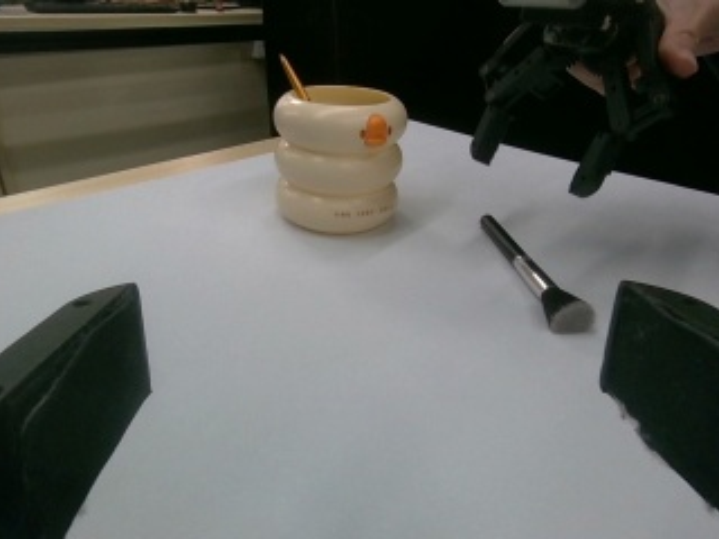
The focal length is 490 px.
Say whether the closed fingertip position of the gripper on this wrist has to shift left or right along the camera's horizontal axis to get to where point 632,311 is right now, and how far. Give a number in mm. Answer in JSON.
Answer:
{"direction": "right", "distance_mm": 44}

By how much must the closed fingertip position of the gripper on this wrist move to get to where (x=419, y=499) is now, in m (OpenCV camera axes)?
(0.021, 0.083, 0.078)

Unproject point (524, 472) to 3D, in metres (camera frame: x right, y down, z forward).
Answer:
(0.068, 0.084, 0.207)

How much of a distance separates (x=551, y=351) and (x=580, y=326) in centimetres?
3.3

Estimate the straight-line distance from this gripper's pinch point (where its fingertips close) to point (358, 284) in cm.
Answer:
21.2

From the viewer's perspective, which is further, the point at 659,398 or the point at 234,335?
the point at 234,335

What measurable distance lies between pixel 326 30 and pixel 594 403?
1.46 meters

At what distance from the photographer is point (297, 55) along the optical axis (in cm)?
143.9

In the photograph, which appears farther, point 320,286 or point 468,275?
point 468,275

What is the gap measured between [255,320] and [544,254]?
22.9 cm

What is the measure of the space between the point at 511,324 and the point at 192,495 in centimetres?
20.1

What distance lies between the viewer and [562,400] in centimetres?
24.6

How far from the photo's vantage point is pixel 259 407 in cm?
22.4

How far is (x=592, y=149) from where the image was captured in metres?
0.31

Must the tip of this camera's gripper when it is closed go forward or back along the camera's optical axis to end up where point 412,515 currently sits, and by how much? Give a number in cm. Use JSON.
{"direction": "forward", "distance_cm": 7.2}

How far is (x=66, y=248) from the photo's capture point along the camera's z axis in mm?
334

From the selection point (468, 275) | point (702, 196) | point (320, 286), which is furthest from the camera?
point (702, 196)

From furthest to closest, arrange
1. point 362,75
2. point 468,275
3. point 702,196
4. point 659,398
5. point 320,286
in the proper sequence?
point 362,75 → point 702,196 → point 468,275 → point 320,286 → point 659,398

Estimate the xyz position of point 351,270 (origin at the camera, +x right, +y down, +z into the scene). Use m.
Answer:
(-0.006, 0.001, 0.340)

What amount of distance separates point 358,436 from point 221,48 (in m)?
1.74

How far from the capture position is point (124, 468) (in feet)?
0.62

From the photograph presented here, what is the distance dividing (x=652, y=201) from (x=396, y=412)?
404 millimetres

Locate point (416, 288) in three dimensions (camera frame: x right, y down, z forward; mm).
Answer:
(37, 13, 325)

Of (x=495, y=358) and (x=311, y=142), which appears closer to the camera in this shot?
(x=495, y=358)

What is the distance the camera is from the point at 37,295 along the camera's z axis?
0.28 meters

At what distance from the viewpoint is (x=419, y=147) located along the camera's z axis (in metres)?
0.61

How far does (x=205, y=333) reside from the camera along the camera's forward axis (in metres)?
0.27
